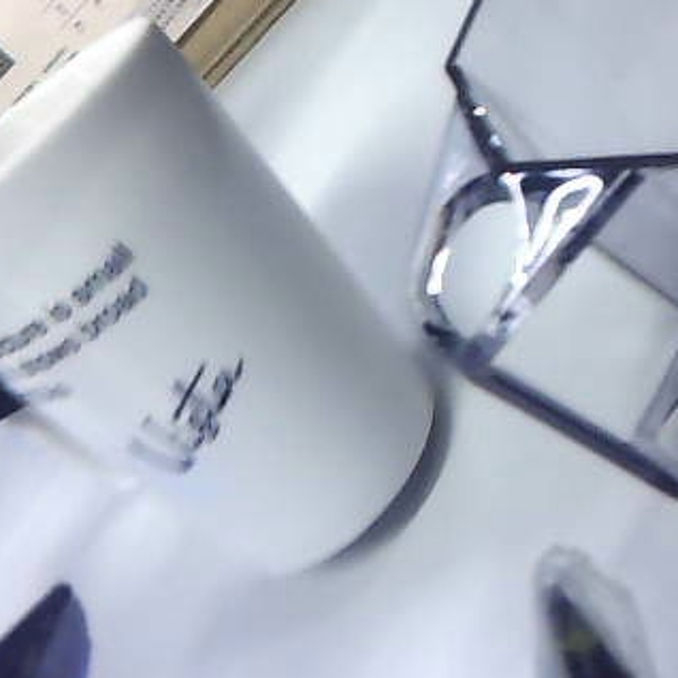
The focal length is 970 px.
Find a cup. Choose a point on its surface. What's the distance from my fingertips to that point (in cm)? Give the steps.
Where the fingertips would meet: at (309, 596), depth ≈ 9.6 cm
Cup: at (111, 248), depth ≈ 18.9 cm
Forward = object depth - fingertip depth = 18.9 - 9.6 = 9.3 cm
Right of the fingertips ≈ -4.7 cm
Down from the fingertips ≈ -3.1 cm
Straight-line distance = sqrt(forward^2 + right^2 + down^2) = sqrt(9.3^2 + (-4.7)^2 + (-3.1)^2) = 10.9 cm
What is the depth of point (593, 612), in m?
0.208
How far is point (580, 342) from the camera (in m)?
0.248
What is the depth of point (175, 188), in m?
0.196
